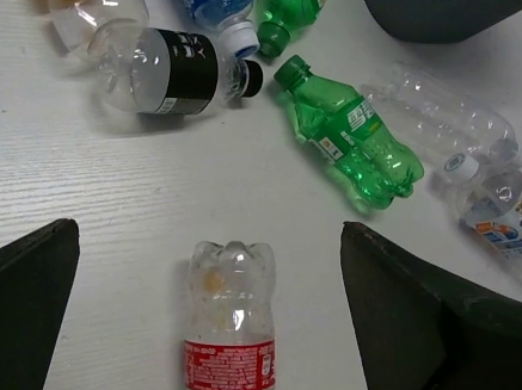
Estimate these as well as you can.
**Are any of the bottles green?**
Yes, there are green bottles toward the top of the photo.

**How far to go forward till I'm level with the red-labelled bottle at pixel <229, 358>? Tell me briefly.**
Roughly 0.018 m ahead of the tips.

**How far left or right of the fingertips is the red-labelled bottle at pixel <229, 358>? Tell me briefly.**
Should be 0.009 m to the right.

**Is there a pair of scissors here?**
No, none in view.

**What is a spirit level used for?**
Checking if a surface is level or plumb

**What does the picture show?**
Several plastic bottles, some clear and some green, lie on a pale surface, with dark gripper fingers at the lower left and right.

